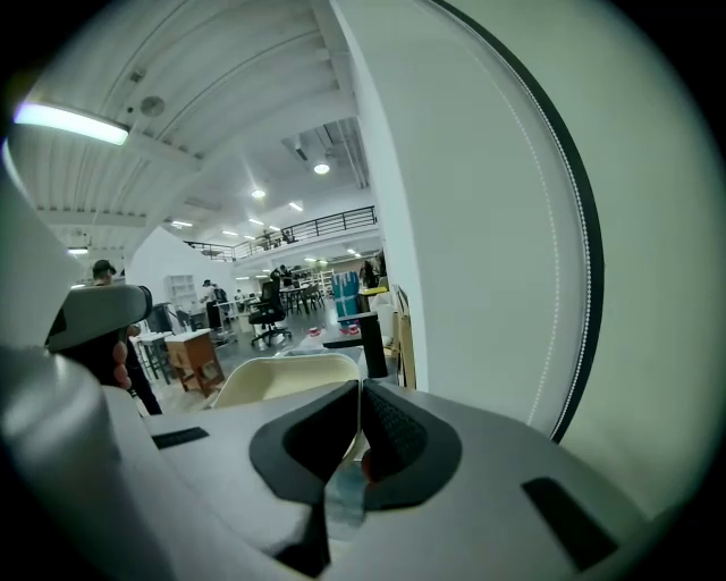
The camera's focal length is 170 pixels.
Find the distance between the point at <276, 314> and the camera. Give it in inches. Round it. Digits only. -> 103
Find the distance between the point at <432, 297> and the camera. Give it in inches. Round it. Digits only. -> 6
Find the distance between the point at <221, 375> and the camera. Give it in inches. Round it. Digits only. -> 70
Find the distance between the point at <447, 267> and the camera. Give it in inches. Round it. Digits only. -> 6
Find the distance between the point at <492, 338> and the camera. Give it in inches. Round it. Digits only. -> 6
